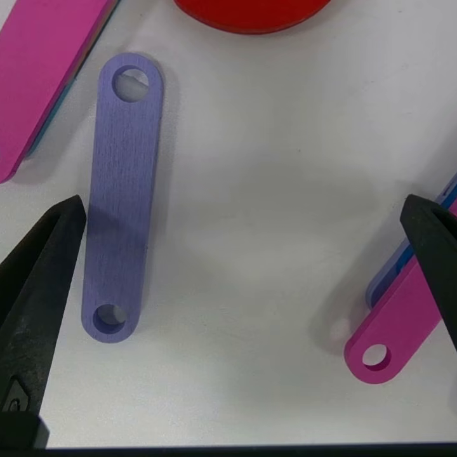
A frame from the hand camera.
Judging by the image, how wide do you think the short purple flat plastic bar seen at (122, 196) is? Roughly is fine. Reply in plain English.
Around 2 centimetres across.
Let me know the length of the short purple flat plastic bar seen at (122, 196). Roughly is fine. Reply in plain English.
Maybe 9 centimetres.
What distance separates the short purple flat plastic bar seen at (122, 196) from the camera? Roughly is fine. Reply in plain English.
12 centimetres from the camera.
